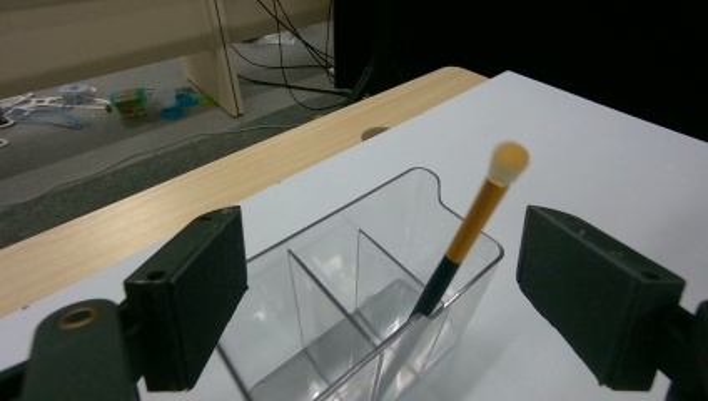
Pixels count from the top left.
Operator: What's the distance to pixel (456,314) from the camera position?
Robot: Roughly 6.7 inches.
Operator: What's the distance to pixel (518,134) from the camera position?
Robot: Roughly 16.0 inches.
Operator: What's the distance to pixel (394,91) from the camera position?
Robot: Roughly 20.6 inches.
Operator: What's the distance to pixel (227,22) from the camera position?
Robot: Roughly 55.5 inches.
Operator: What's the distance to pixel (550,179) from the camera position?
Robot: Roughly 13.8 inches.
Operator: What's the distance to pixel (294,64) from the camera position?
Robot: Roughly 82.6 inches.
